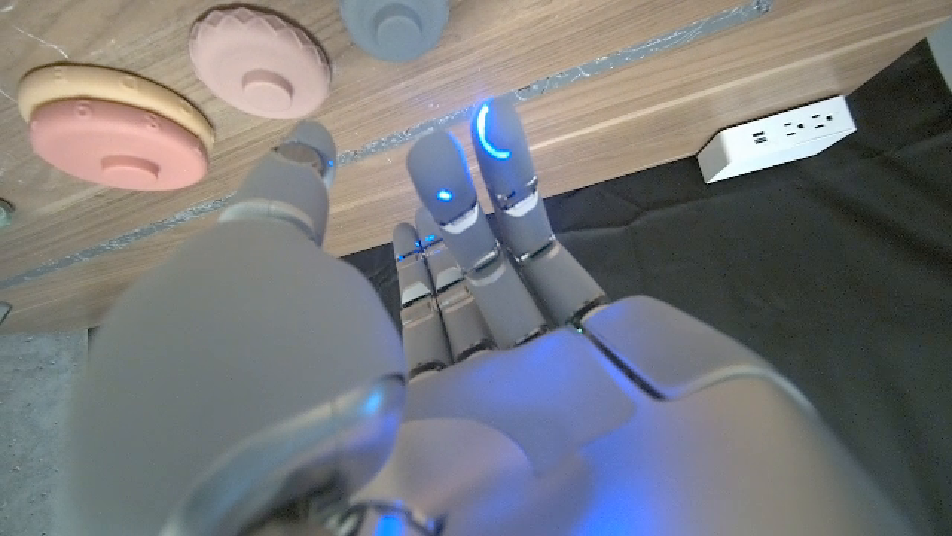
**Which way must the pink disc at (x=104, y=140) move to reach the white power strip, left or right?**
right

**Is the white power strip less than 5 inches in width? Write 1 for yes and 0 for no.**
1

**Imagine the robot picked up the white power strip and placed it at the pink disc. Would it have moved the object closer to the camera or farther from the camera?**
closer

